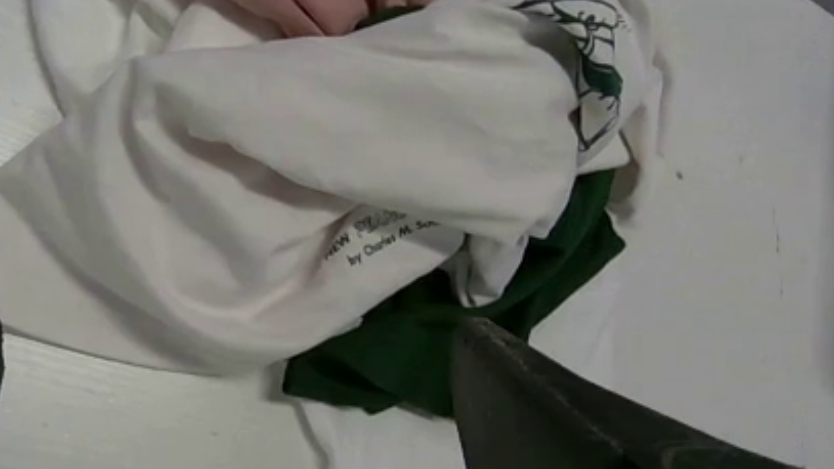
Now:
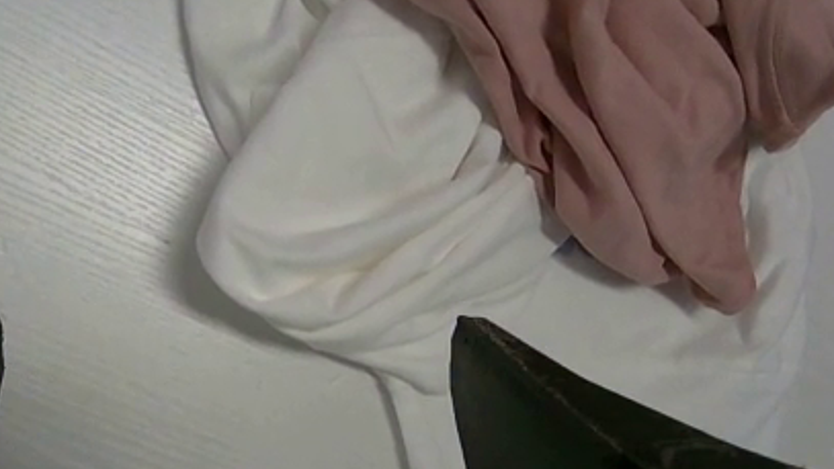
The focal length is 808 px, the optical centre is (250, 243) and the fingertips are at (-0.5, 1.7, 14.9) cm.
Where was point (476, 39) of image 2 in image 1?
[304, 34]
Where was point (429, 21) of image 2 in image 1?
[261, 22]
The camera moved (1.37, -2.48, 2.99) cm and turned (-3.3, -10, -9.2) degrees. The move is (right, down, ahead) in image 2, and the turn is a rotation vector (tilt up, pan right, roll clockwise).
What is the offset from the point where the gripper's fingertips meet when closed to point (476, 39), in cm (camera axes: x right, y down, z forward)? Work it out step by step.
Match in image 1: (304, 34)
Lens distortion: small
Corrected for the turn = (304, 34) rotated by (3.3, 10, 9.2) degrees = (489, 0)
Disparity in y = 0 - 39 = -39 px
Pixels from centre = 0 - 243 = -243 px
Depth = (focal length * move down - pixels from centre * move ahead) / disparity = (808 * (-2.48) - (-243) * 2.99) / (-39) = (-2003.84 - (-726.57)) / (-39) = -1277.27 / (-39) = 32.8 cm
Right of the camera = (x - centre x) * depth / focal length = (476 - 250) * 32.8 / 808 = 9.2 cm
Down from the camera = (y - centre y) * depth / focal length = (39 - 243) * 32.8 / 808 = -8.3 cm
From the fingertips = (right, down, depth) - fingertips = (9.2, -8.3, 32.8) - (-0.5, 1.7, 14.9) = (9.7, -10.0, 17.9) cm
Between the fingers? no
